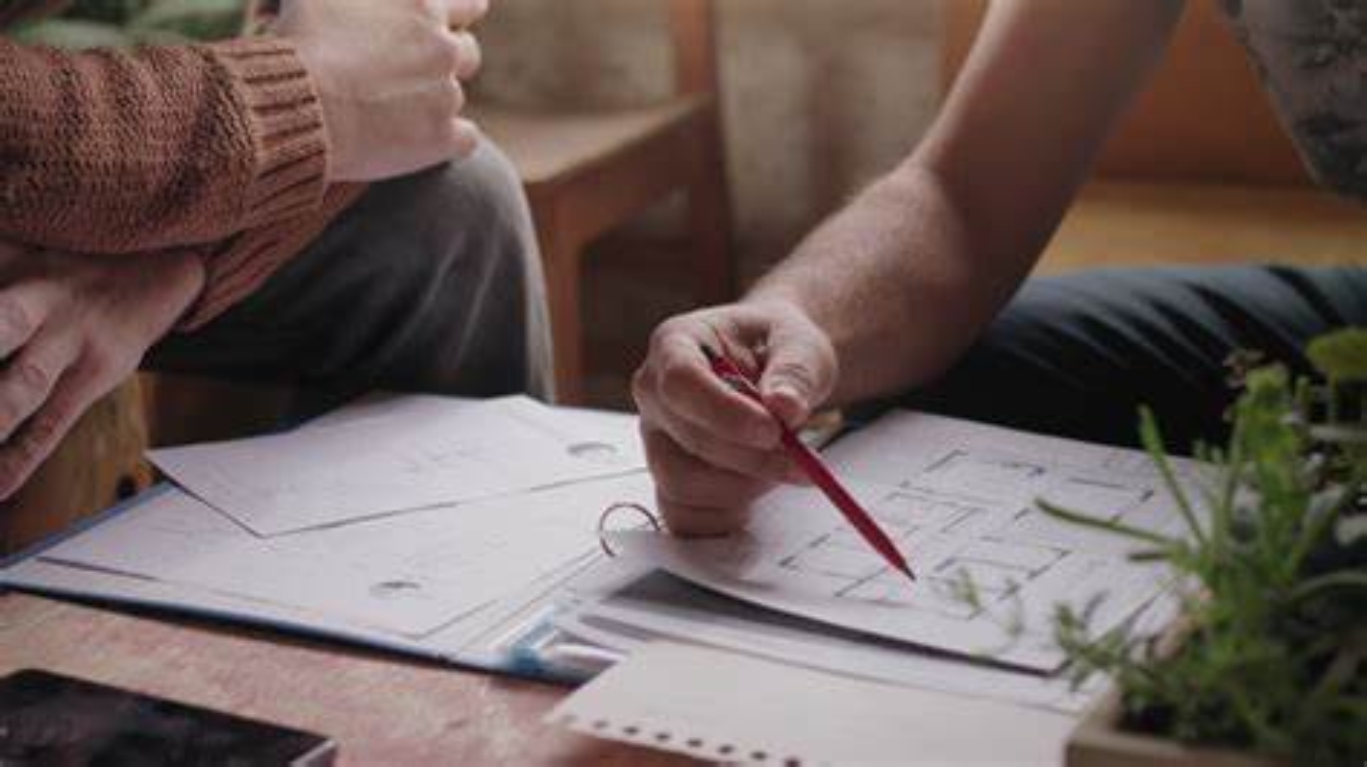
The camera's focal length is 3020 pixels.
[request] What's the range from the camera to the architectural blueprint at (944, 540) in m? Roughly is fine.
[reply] 1.3 m or so.
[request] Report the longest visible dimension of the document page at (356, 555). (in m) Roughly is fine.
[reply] It's 0.3 m long.
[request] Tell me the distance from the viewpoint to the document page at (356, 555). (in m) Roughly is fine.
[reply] 1.4 m.
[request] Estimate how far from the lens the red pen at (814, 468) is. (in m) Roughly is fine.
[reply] It's roughly 1.3 m from the lens.
